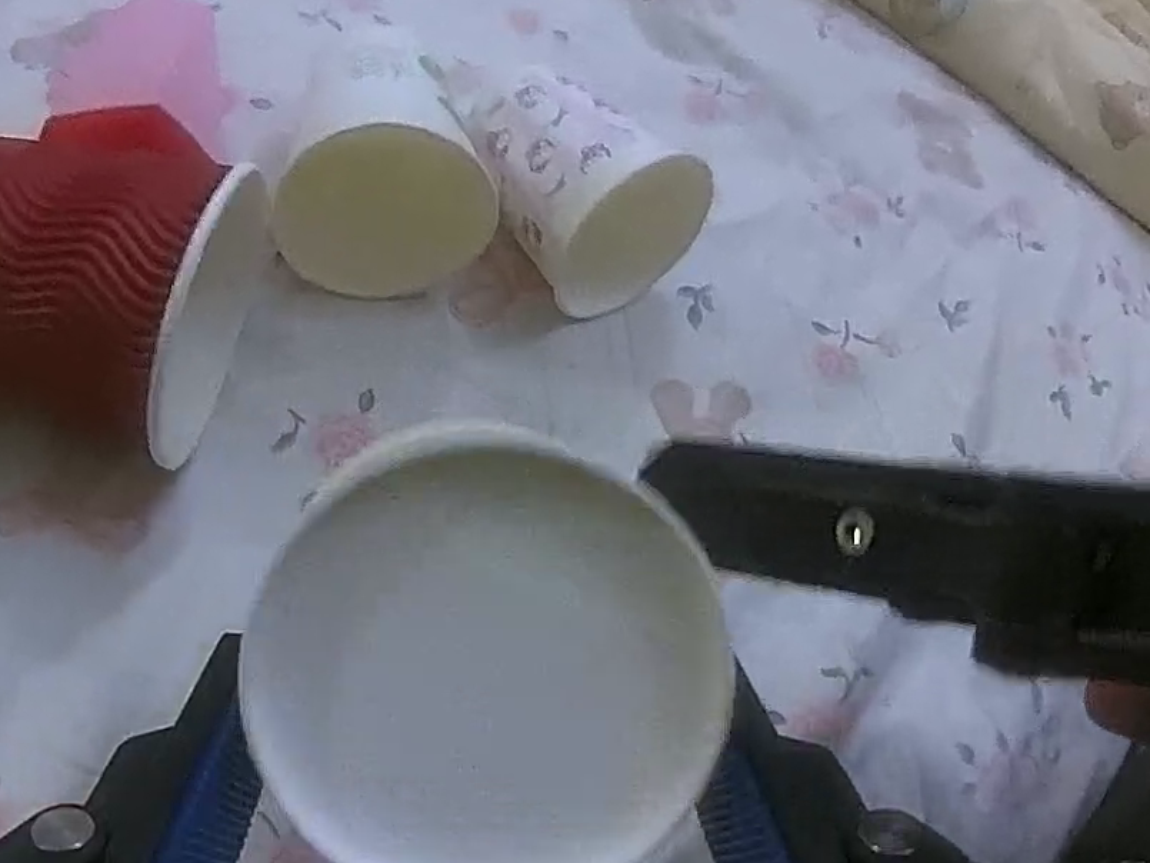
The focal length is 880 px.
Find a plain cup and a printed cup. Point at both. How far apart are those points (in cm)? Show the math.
Plain cup: at (382, 190), depth ~ 26.1 cm
Printed cup: at (597, 190), depth ~ 26.0 cm
Difference in the image plane ~ 6.6 cm
Depth difference = 26.1 - 26.0 = 0.1 cm
Distance = sqrt(difference in the image plane**2 + depth difference**2) = sqrt(6.6**2 + 0.1**2) = 6.6 cm
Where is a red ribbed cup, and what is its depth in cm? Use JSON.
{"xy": [40, 262], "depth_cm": 19.3}
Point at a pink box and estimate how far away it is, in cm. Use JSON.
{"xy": [155, 65], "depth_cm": 25.8}
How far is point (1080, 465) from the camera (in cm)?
31.1
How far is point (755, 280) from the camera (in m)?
0.339
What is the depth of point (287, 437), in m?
0.264
